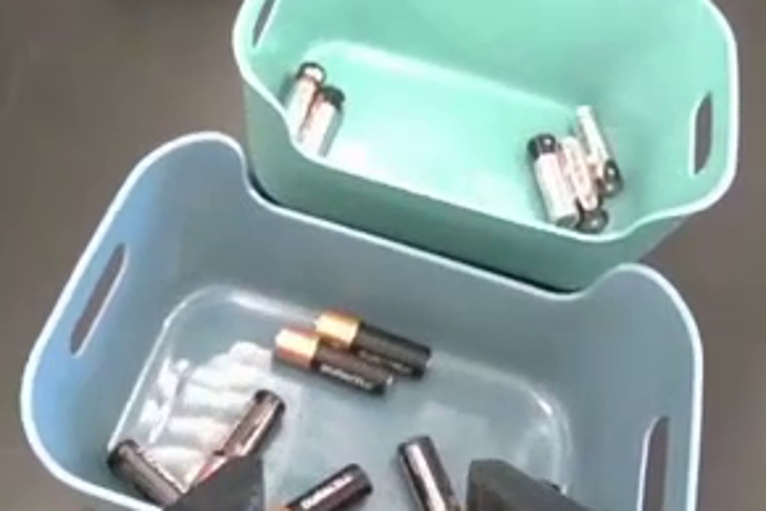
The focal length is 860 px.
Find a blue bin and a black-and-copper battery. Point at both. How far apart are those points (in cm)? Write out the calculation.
Blue bin: at (554, 385), depth ≈ 34.4 cm
Black-and-copper battery: at (419, 457), depth ≈ 32.1 cm
Gap across the image ≈ 6.3 cm
Depth gap = 34.4 - 32.1 = 2.3 cm
Total distance = √(gap across the image² + depth gap²) = √(6.3² + 2.3²) = 6.7 cm
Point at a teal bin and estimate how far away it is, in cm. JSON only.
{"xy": [477, 30], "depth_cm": 42.3}
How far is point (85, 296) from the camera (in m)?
0.28
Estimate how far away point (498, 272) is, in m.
0.37
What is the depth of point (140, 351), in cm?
32.8
